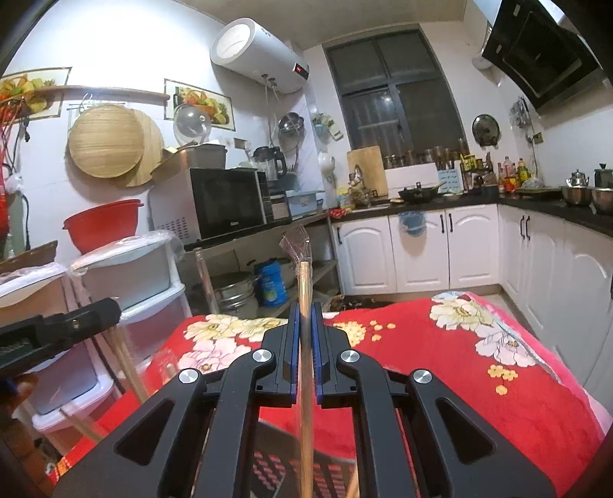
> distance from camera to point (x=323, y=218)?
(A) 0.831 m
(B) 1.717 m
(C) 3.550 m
(B)
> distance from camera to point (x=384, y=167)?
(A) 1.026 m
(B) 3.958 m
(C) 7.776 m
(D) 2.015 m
(D)
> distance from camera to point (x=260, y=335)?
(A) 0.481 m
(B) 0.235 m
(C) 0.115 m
(A)
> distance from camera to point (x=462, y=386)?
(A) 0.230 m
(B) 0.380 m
(A)
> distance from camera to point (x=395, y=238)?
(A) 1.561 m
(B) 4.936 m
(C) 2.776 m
(A)
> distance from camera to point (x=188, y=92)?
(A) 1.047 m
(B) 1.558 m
(A)
